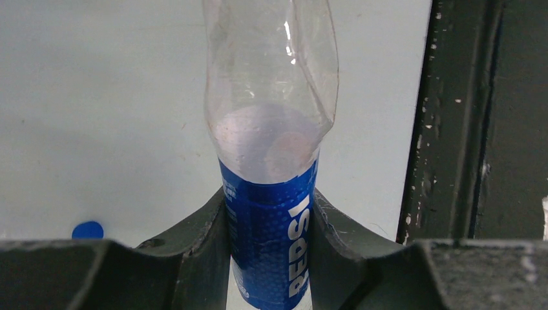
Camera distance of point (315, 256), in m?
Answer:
Estimated at 0.075 m.
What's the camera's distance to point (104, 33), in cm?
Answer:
Point (104, 33) sits about 33.7 cm away.
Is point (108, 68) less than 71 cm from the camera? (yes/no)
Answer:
yes
